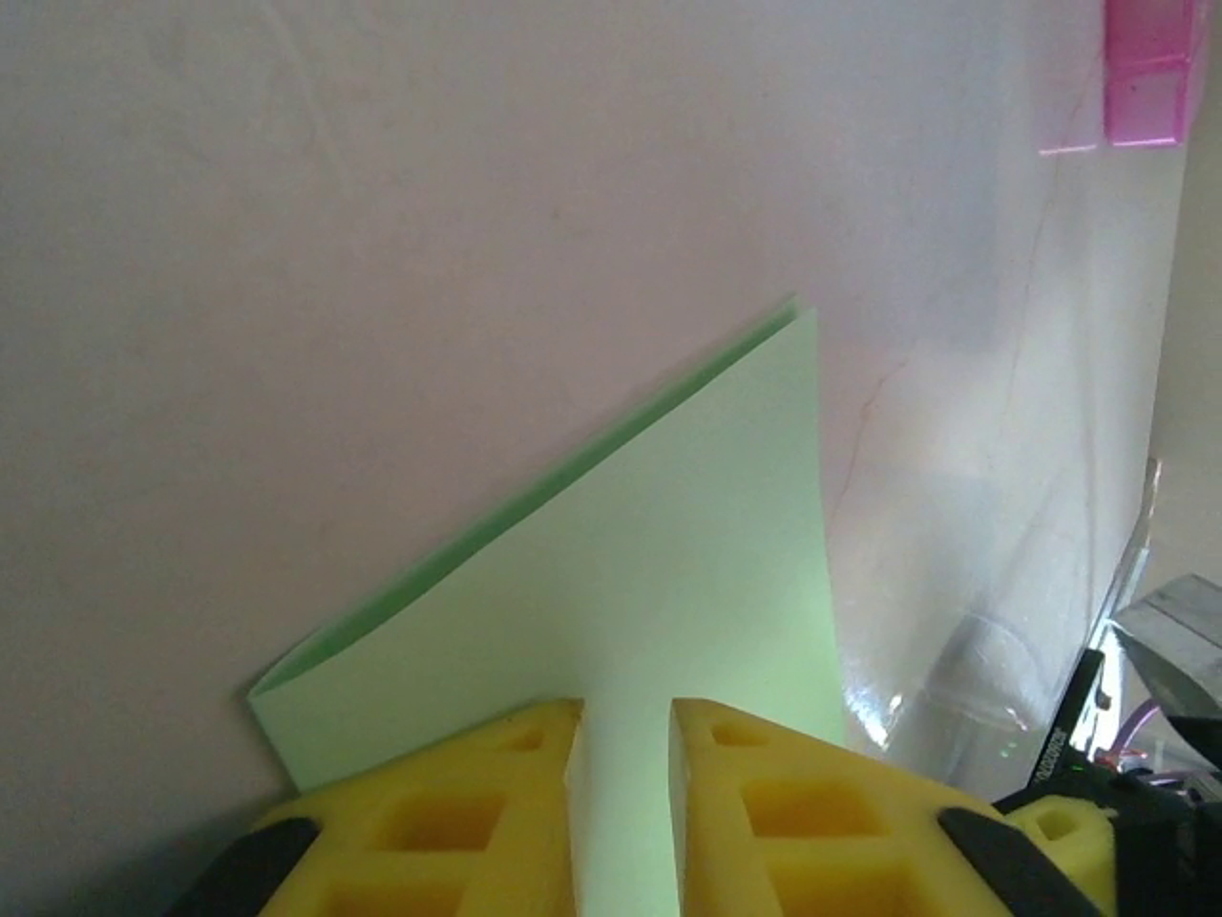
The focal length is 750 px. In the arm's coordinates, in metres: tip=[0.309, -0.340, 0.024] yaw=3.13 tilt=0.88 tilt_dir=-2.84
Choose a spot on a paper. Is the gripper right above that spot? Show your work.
Paper: pixel (650, 554)
Where the gripper would land: (571, 711)
Offset right in the picture ≈ 0.016 m
Offset up in the picture ≈ 0.018 m
Picture right, in the arm's axes = (cos(yaw), sin(yaw)) = (cos(3.13), sin(3.13)) = (-1.000, 0.012)
Picture up, in the arm's axes = (-sin(yaw), cos(yaw)) = (-0.012, -1.000)
Move = offset right × picture right + offset up × picture up = 0.016 × (-1.000, 0.012) + 0.018 × (-0.012, -1.000) = (-0.016, -0.018) m
New position = tip + move = (0.309, -0.340) + (-0.016, -0.018) = (0.293, -0.358) m
Length of the move = √((-0.016)² + (-0.018)²) = 0.024 m
Lined up (within 0.02 m)? 0.024 ≥ 0.02, so no
